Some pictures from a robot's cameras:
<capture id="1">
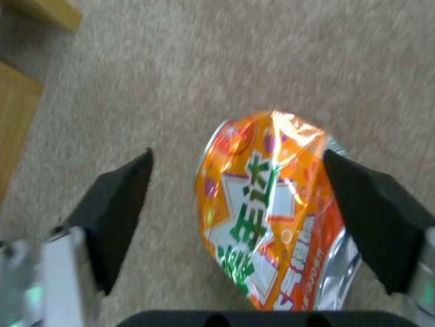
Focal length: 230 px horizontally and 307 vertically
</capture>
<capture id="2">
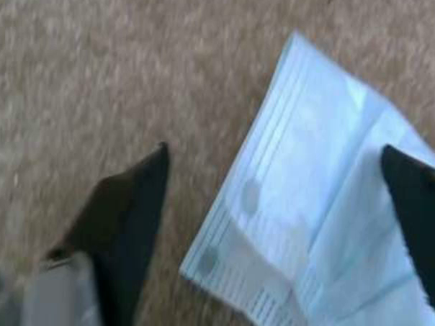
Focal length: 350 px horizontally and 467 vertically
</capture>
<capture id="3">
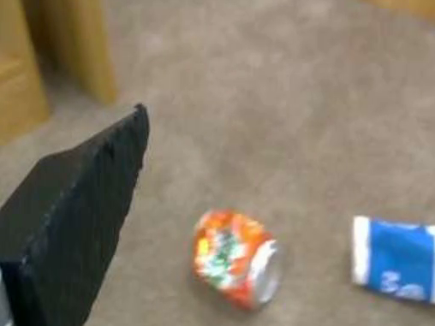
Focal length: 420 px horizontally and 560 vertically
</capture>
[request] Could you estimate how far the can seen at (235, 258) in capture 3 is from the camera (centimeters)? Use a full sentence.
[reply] The range from the camera to the can seen at (235, 258) in capture 3 is 49 cm.
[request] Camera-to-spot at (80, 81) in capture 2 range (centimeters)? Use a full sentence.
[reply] From where the picture was taken, the spot at (80, 81) in capture 2 is about 16 cm away.
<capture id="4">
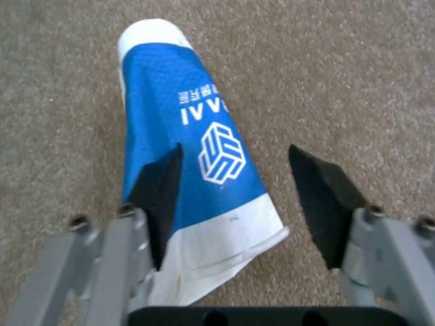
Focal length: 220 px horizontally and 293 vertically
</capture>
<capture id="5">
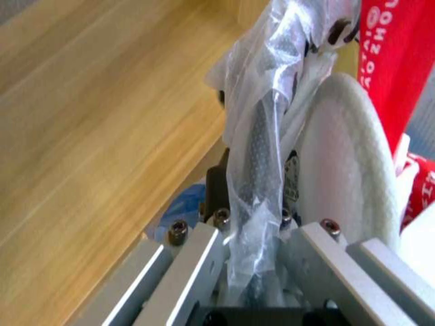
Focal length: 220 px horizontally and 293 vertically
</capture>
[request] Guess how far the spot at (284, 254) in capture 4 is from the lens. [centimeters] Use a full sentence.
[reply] The spot at (284, 254) in capture 4 is at a depth of 15 cm.
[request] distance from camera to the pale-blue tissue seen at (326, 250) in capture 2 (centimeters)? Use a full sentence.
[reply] The camera is separated from the pale-blue tissue seen at (326, 250) in capture 2 by 13 cm.
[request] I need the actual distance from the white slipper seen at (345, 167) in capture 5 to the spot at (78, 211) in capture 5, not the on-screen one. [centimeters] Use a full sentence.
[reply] The segment joining the white slipper seen at (345, 167) in capture 5 and the spot at (78, 211) in capture 5 has a length of 33 cm.
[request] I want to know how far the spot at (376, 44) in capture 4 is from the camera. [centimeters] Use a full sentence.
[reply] Looking through the camera, the spot at (376, 44) in capture 4 is about 19 cm away.
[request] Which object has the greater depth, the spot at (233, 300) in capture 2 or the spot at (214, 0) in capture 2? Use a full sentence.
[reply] Given the spot at (233, 300) in capture 2 and the spot at (214, 0) in capture 2, the farther one from the lens is the spot at (214, 0) in capture 2.
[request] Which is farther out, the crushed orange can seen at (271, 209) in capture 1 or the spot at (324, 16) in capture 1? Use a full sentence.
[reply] Comparing how far the crushed orange can seen at (271, 209) in capture 1 and the spot at (324, 16) in capture 1 are from the camera, the farther is the spot at (324, 16) in capture 1.
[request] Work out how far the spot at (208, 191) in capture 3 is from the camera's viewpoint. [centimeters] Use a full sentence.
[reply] Measured from the camera, the spot at (208, 191) in capture 3 is 63 cm away.
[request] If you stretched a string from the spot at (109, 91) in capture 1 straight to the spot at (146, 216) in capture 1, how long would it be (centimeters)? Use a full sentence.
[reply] The real-world distance between the spot at (109, 91) in capture 1 and the spot at (146, 216) in capture 1 is approximately 15 cm.
